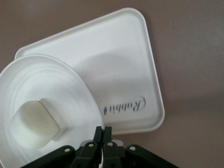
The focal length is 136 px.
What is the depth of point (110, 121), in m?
0.271
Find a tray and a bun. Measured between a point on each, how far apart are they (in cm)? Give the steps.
Tray: pixel (122, 70), depth ~ 25.4 cm
Bun: pixel (35, 124), depth ~ 17.4 cm
Difference across the image ~ 14.2 cm
Depth difference = 25.4 - 17.4 = 8.0 cm
Straight-line distance = sqrt(difference across the image**2 + depth difference**2) = sqrt(14.2**2 + 8.0**2) = 16.3 cm
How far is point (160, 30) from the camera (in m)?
0.233
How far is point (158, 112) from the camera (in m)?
0.244
